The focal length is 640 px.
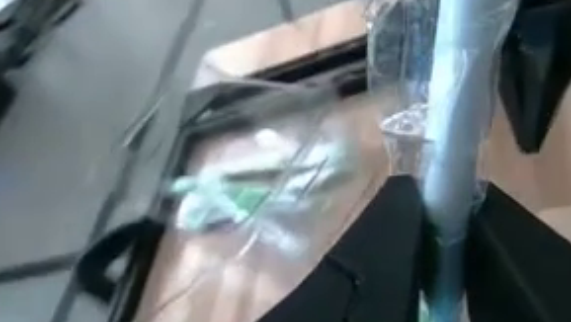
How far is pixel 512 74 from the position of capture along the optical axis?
354mm

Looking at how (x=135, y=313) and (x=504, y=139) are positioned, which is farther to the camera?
(x=135, y=313)

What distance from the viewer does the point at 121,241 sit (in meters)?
0.716

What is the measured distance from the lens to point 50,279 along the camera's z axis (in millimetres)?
2428

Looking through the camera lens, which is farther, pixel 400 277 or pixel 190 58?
pixel 190 58

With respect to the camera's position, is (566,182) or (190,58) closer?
(566,182)

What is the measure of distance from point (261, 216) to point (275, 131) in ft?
0.423

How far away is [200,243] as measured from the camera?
691mm

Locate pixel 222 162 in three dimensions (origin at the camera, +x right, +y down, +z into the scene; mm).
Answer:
(-69, 1, 754)

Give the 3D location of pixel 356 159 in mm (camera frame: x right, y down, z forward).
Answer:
(71, -2, 630)

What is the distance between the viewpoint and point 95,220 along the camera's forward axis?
251.5 cm

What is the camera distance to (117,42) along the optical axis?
3.457m

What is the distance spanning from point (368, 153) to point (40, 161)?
8.869ft

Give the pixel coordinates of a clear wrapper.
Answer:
[465, 6]

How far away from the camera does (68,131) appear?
10.195 feet

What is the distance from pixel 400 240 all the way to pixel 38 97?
3707mm

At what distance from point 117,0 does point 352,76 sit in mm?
3392

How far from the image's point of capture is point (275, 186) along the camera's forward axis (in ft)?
2.147
